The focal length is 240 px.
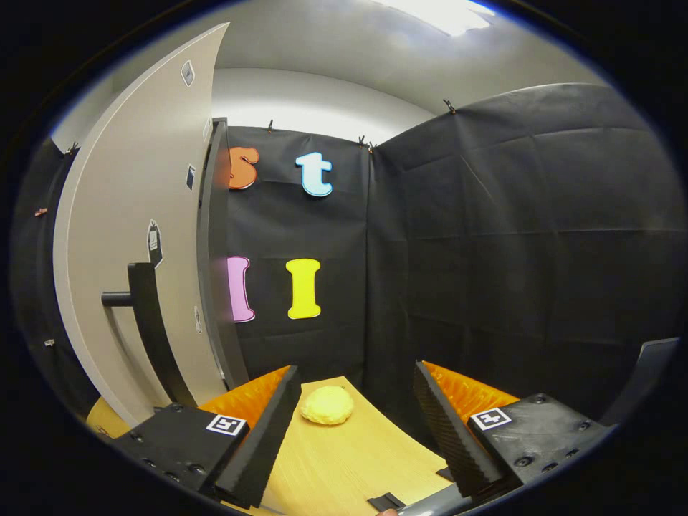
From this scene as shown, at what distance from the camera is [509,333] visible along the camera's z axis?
1.759 ft

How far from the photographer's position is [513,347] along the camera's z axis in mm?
513

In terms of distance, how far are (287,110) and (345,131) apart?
1.347ft

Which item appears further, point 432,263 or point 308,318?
point 308,318

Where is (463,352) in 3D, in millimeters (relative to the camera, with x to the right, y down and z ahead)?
(428, 388, 682)

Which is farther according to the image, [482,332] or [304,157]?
[304,157]

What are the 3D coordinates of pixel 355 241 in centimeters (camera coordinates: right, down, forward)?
(6.0, -10.4, 123.8)

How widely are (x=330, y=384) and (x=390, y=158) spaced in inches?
50.84

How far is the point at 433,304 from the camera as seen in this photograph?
0.84 m

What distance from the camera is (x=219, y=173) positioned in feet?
1.51

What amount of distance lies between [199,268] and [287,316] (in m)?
0.75

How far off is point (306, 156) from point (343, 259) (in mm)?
665

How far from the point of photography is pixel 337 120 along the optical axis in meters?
1.26

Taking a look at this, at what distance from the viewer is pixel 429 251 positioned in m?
0.87

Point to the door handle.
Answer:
(149, 322)

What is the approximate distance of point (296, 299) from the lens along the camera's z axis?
42.65 inches

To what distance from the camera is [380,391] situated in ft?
3.71

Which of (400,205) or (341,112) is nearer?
(400,205)
